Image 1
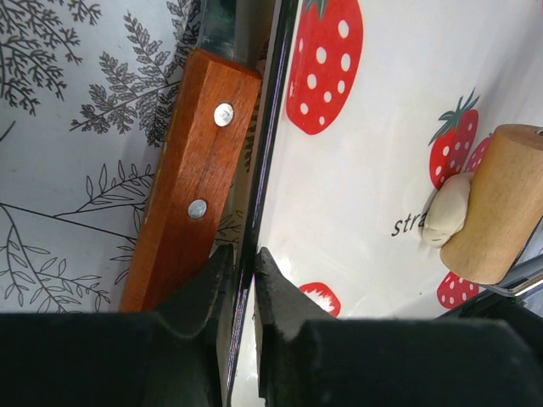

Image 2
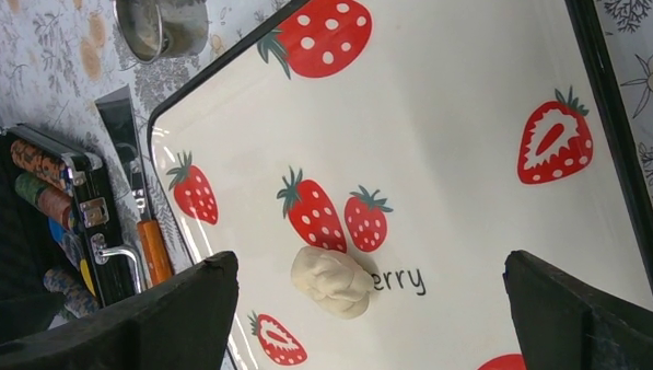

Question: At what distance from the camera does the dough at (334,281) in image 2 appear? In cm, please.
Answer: About 27.4 cm from the camera.

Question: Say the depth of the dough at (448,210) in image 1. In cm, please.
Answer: 23.2 cm.

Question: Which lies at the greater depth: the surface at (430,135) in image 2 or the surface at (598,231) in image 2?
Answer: Looks like the surface at (430,135) in image 2.

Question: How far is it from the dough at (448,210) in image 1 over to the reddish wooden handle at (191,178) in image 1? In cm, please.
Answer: Just about 18.1 cm.

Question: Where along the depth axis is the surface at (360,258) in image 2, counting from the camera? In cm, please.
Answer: Close to 28.9 cm.

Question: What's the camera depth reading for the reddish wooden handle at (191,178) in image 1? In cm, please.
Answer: The reddish wooden handle at (191,178) in image 1 sits about 10.9 cm away.

